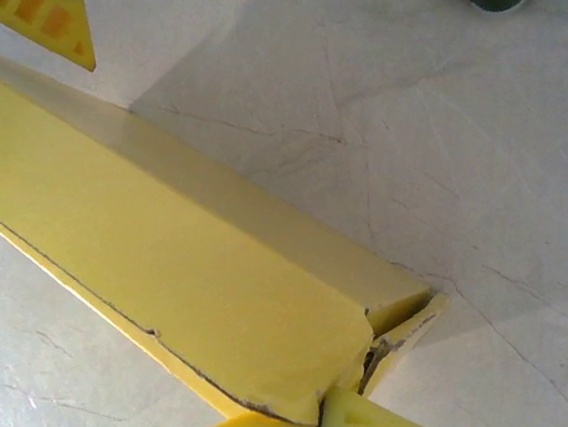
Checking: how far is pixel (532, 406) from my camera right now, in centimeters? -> approximately 19 centimeters
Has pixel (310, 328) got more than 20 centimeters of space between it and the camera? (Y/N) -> N
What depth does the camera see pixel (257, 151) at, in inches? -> approximately 10 inches
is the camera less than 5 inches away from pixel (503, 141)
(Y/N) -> N
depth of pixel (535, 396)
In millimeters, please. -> approximately 195 millimeters
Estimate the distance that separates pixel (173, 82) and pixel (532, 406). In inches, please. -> approximately 9 inches
